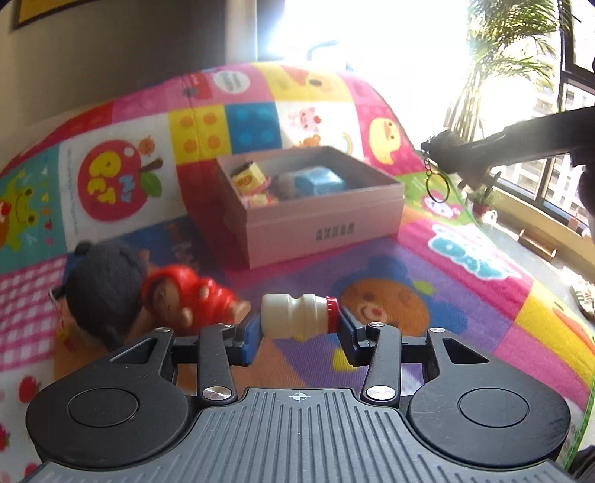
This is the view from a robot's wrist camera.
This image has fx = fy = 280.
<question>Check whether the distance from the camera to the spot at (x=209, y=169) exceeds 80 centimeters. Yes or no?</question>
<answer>no</answer>
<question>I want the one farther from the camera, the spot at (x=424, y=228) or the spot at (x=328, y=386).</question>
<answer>spot at (x=424, y=228)</answer>
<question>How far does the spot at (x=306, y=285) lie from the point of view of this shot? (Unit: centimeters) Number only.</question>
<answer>26.7</answer>
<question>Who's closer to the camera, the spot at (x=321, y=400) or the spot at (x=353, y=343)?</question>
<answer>spot at (x=321, y=400)</answer>
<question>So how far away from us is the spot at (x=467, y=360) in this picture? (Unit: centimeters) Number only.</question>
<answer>7.7</answer>
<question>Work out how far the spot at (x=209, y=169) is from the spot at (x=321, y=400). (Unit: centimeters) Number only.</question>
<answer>42.9</answer>
